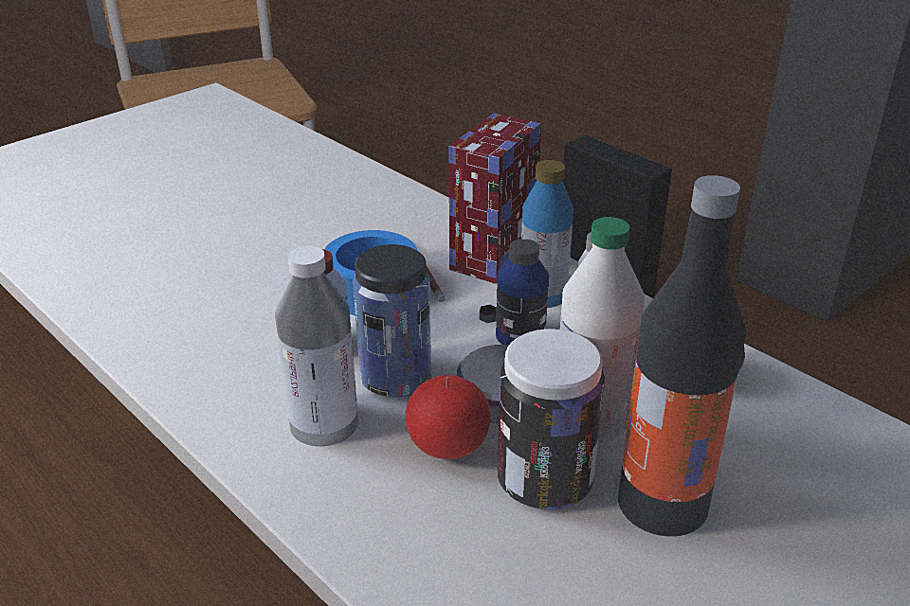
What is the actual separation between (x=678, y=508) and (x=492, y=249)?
0.404m

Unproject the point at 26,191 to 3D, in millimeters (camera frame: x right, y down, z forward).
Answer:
(-580, -151, 1277)

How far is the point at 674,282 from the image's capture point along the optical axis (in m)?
0.672

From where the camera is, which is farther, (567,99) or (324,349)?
(567,99)

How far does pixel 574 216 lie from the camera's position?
7.797 ft

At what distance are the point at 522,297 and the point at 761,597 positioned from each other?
0.361 m

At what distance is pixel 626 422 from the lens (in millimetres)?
849

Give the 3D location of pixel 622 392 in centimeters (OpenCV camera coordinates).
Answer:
(14.5, 7.8, 81.7)

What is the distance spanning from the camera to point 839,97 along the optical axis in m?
2.102

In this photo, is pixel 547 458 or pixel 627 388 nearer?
pixel 547 458

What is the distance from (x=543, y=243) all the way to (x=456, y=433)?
276mm

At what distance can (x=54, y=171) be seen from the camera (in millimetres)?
1327

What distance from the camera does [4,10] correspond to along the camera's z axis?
4.483m

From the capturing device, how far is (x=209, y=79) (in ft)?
8.163

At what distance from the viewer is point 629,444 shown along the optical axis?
754 mm

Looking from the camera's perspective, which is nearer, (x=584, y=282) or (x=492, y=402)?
(x=584, y=282)

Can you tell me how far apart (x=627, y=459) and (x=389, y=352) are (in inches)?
9.66
